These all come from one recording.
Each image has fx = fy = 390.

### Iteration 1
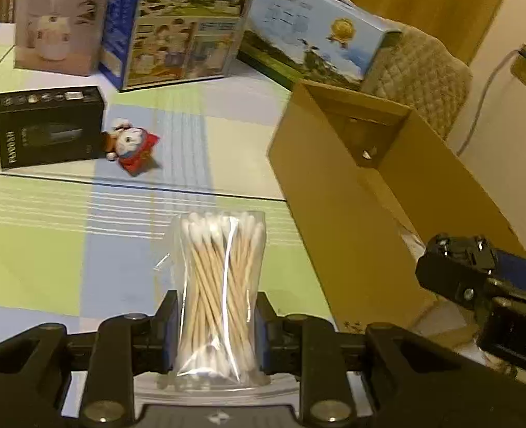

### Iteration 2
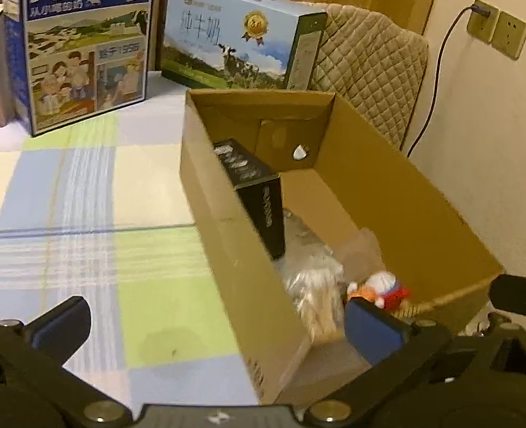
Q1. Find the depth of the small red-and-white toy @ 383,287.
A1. Approx. 0.371 metres.

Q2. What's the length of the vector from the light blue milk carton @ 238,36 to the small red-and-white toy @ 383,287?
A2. Approx. 0.473 metres.

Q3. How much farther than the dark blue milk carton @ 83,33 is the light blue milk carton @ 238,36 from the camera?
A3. Approx. 0.133 metres.

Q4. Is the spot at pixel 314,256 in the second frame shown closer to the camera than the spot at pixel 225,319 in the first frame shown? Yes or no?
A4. No.

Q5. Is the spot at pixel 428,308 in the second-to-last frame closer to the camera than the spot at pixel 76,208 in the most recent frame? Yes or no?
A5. Yes.

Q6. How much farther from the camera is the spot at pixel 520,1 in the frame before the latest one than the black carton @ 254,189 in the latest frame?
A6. 0.444 metres.

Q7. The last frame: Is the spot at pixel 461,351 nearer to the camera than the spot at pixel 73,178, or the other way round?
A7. The spot at pixel 461,351.

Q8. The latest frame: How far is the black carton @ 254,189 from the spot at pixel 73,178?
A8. Approx. 0.285 metres.

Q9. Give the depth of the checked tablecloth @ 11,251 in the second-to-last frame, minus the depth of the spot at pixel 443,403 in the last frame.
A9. 0.249 metres.

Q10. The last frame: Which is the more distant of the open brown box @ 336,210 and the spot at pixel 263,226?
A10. The open brown box @ 336,210.

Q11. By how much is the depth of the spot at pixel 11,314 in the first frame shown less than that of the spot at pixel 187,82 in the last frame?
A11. 0.452 metres.

